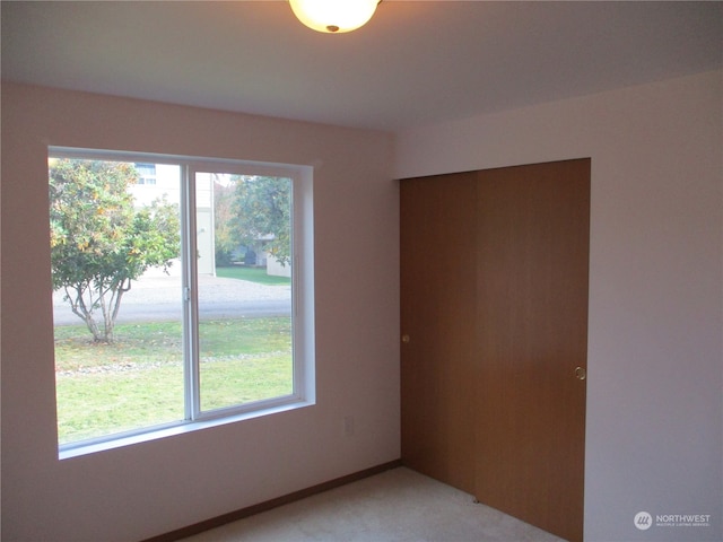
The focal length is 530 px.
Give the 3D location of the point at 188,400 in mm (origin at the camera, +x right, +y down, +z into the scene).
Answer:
(-1070, 798, 3293)

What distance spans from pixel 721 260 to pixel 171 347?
2939mm

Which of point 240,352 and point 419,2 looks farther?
point 240,352

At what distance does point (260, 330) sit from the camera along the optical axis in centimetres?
358

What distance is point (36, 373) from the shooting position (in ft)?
8.70

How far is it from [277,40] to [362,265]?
2045 millimetres

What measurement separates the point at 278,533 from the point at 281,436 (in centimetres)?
59

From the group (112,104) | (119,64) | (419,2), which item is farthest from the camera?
(112,104)

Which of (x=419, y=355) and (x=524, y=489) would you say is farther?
(x=419, y=355)

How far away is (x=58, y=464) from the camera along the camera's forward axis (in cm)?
272

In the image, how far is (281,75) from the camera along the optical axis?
2455 millimetres

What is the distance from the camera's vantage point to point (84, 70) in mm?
2371

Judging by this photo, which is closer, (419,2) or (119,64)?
(419,2)

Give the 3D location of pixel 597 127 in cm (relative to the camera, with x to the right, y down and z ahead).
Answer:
(124, -76, 280)

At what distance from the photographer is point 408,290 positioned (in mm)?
4020

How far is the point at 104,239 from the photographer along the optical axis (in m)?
2.96

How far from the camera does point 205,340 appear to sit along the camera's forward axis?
3348 mm

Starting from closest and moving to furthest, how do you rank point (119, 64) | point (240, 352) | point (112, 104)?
point (119, 64)
point (112, 104)
point (240, 352)

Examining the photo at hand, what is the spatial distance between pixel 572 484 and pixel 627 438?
47 cm

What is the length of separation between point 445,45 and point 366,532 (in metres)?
2.66

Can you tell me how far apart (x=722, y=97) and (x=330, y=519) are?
306cm

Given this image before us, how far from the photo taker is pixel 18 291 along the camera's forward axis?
102 inches

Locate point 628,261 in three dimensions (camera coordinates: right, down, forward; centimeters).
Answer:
(135, -5, 270)
